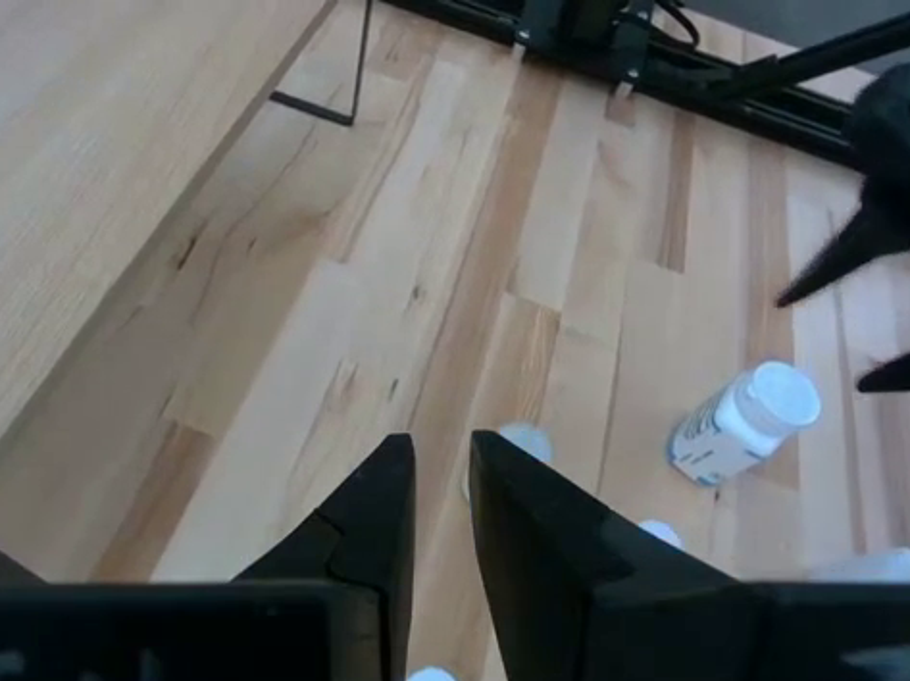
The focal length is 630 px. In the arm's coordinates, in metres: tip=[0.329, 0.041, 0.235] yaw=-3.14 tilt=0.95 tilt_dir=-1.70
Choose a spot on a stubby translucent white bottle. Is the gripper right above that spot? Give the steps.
Stubby translucent white bottle: at (733, 431)
Spot straight below the gripper: (317, 657)
Offset right in the image ≈ 0.221 m
Offset up in the image ≈ 0.111 m
Image right, in the arm's axes = (cos(yaw), sin(yaw)) = (cos(-3.14), sin(-3.14)) = (-1.000, -0.002)
Image up, in the arm's axes = (-sin(yaw), cos(yaw)) = (0.002, -1.000)
Move = offset right × image right + offset up × image up = 0.221 × (-1.000, -0.002) + 0.111 × (0.002, -1.000) = (-0.221, -0.111) m
Goal = tip + move = (0.329, 0.041) + (-0.221, -0.111) = (0.108, -0.070) m
Distance to move = √((-0.221)² + (-0.111)²) = 0.247 m
Lined up (within 0.02 m)? 0.247 ≥ 0.02, so no
